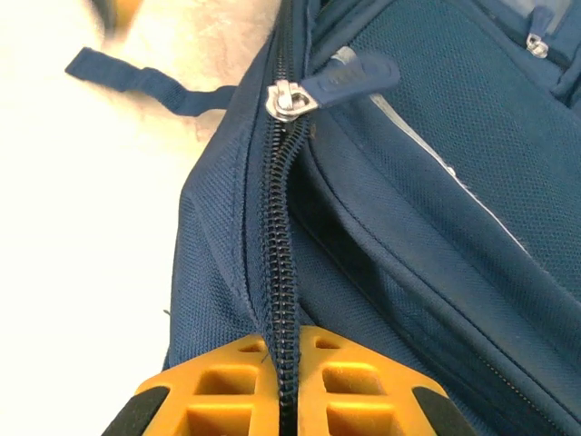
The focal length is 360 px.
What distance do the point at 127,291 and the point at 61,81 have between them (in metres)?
0.16

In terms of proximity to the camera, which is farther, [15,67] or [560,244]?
[15,67]

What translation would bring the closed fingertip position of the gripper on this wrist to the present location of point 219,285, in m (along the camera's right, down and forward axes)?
(-0.019, -0.015, 0.003)

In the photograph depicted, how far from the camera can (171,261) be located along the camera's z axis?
0.23m

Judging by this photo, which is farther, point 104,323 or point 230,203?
point 104,323

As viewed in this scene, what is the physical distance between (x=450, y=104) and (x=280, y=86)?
12.7 cm

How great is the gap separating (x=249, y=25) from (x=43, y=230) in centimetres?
21.2

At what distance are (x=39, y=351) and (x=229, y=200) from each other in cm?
20.0

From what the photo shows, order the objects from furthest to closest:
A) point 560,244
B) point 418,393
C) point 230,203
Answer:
point 560,244 → point 230,203 → point 418,393

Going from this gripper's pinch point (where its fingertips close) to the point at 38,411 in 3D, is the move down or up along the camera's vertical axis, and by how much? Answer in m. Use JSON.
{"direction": "down", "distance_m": 0.079}

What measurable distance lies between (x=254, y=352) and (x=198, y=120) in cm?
21.5

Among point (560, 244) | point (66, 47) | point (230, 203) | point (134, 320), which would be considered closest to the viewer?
point (230, 203)

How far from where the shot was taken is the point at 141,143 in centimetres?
25.0

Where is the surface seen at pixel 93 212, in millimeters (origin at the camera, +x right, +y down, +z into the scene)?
(-129, -2, 235)

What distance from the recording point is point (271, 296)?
0.240 feet

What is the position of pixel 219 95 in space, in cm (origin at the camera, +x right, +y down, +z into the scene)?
(-5.1, -8.8, 26.2)

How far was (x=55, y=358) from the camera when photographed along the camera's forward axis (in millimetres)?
212

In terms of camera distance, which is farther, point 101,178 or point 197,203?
point 101,178

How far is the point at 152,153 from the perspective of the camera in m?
0.25

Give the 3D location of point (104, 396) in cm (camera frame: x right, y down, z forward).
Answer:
(-10.8, 10.7, 20.9)

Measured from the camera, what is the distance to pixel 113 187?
0.789 feet

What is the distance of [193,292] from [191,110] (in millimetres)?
188

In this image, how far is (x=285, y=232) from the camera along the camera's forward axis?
7.9cm

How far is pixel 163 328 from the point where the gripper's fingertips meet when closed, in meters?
0.15

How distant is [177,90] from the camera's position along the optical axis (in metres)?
0.26

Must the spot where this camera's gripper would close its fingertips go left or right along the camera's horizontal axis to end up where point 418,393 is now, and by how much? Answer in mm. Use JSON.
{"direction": "right", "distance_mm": 22}

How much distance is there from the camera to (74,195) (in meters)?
0.24
